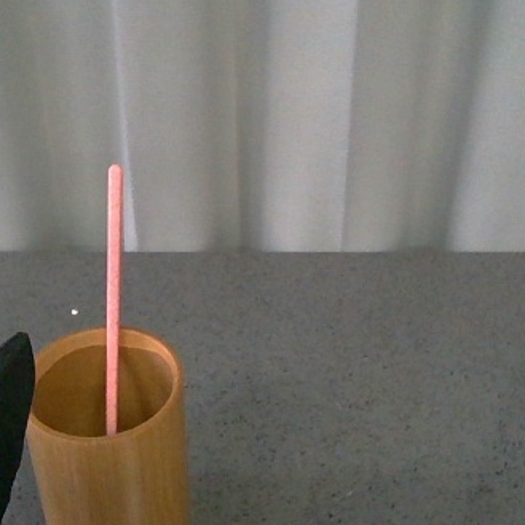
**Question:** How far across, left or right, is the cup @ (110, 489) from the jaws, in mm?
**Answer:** Left by 65 millimetres.

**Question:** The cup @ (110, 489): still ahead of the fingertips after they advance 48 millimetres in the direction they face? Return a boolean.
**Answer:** True

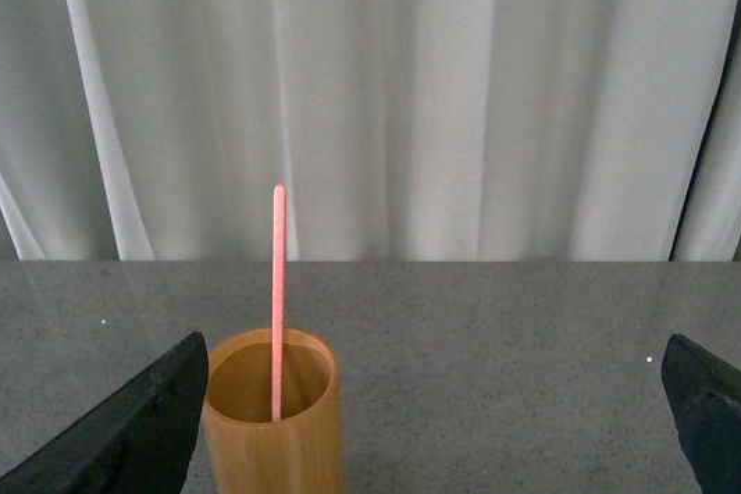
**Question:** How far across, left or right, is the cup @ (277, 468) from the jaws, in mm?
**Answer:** Left by 63 millimetres.

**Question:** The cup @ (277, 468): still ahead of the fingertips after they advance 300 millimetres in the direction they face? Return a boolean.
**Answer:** False

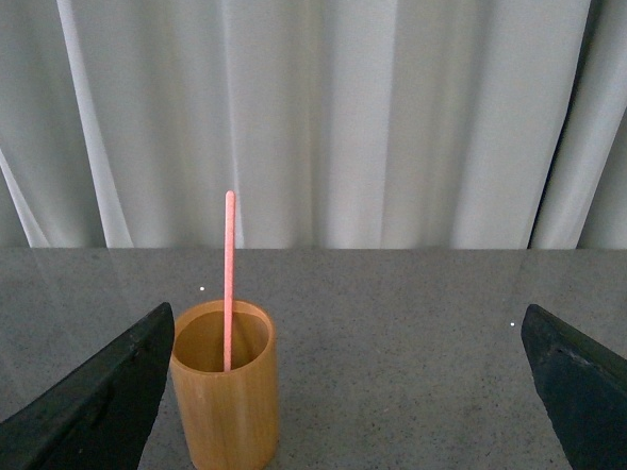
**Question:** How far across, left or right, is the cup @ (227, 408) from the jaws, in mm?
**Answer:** Left by 63 millimetres.

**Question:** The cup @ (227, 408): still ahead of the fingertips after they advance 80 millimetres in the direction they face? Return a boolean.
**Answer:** True

